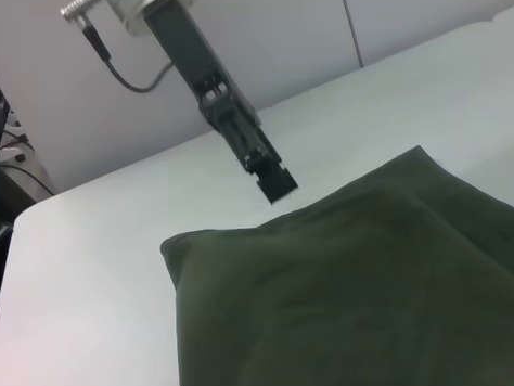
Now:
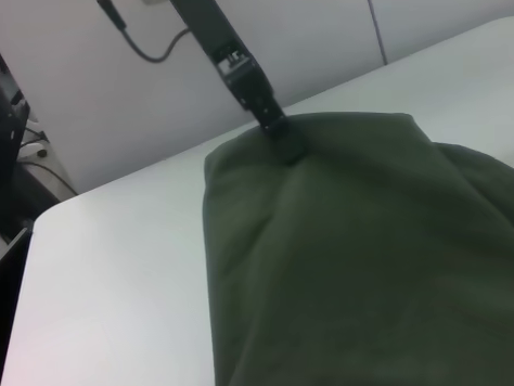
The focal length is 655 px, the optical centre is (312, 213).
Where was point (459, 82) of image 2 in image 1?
[432, 84]
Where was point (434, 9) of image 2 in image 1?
[408, 13]
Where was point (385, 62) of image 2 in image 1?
[361, 64]
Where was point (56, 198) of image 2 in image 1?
[33, 200]
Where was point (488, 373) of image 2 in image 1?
[456, 357]
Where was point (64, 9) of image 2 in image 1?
[43, 11]
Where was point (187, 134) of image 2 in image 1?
[166, 135]
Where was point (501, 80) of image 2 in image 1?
[473, 82]
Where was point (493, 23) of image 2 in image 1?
[466, 27]
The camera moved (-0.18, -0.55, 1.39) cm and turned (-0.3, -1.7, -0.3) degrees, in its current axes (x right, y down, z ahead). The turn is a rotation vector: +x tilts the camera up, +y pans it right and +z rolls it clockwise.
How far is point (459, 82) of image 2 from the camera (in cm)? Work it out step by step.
Match in image 1: (432, 84)
Lens distortion: small
With the camera's turn undone = (432, 84) rotated by (0.3, 1.7, 0.3) degrees = (453, 80)
Parallax in x = 453 − 459 = -6 px, too small to triangulate
Depth ≈ 66.7 cm
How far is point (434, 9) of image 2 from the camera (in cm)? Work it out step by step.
Match in image 1: (408, 13)
Lens distortion: small
With the camera's turn undone = (408, 13) rotated by (0.3, 1.7, 0.3) degrees = (429, 9)
Parallax in x = 429 − 434 = -5 px, too small to triangulate
Depth ≈ 79.6 cm
